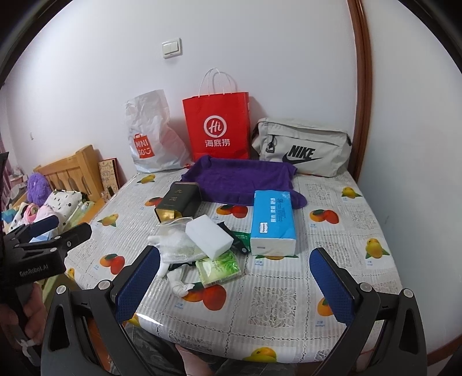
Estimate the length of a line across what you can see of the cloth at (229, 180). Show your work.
Actual span ≈ 35.2 cm
Edge pixels: (182, 176), (292, 186)
Apparent span = √((292 - 182)² + (186 - 176)²) = 110 px
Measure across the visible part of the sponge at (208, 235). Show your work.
Actual span ≈ 5.5 cm
Edge pixels: (198, 246), (218, 225)
Apparent span = √((218 - 198)² + (246 - 225)²) = 29 px
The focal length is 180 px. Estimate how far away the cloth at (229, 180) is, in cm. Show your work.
Depth = focal length × actual span / apparent span = 180 × 35.2 / 110 = 57.6 cm
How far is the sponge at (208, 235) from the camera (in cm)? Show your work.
Depth = focal length × actual span / apparent span = 180 × 5.5 / 29 = 34.1 cm
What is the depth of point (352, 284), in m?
0.067
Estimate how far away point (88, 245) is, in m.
0.369
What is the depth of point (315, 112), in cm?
63.4
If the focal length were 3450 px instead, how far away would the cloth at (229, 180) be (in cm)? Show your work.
Depth = focal length × actual span / apparent span = 3450 × 35.2 / 110 = 1104.0 cm
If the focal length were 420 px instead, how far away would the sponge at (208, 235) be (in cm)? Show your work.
Depth = focal length × actual span / apparent span = 420 × 5.5 / 29 = 79.7 cm
